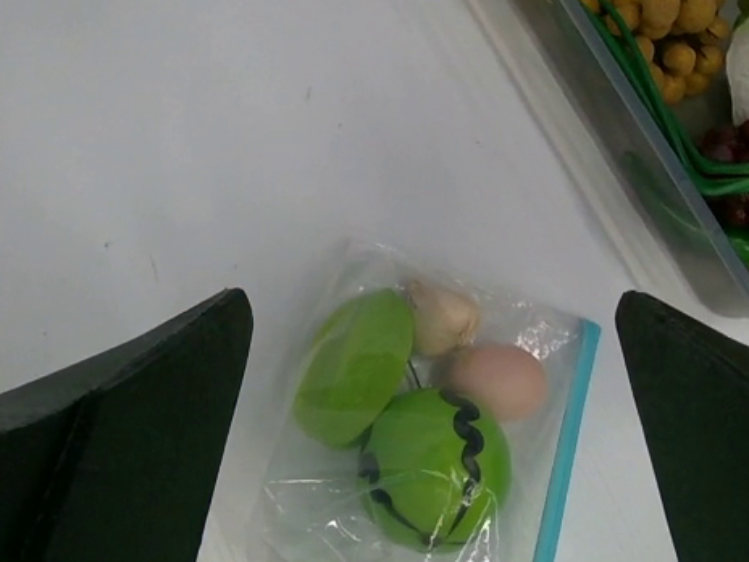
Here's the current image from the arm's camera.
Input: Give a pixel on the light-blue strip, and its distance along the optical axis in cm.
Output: (560, 465), 39.9 cm
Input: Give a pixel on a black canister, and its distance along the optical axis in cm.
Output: I don't see a black canister.
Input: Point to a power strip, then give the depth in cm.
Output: I don't see the power strip anywhere in the frame.
